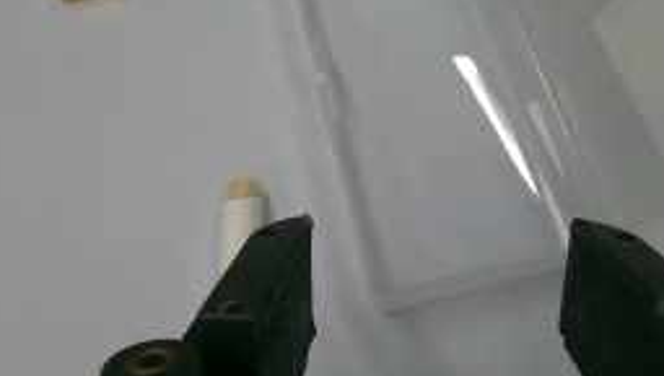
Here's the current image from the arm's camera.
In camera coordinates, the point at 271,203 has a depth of 189 mm.
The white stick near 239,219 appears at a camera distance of 175 mm.
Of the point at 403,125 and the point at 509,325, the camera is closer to the point at 509,325.
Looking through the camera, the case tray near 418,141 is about 193 mm away.
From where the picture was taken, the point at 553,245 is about 171 mm away.
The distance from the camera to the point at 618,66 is 155 mm.
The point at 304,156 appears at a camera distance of 195 mm.
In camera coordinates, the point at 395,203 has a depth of 184 mm.
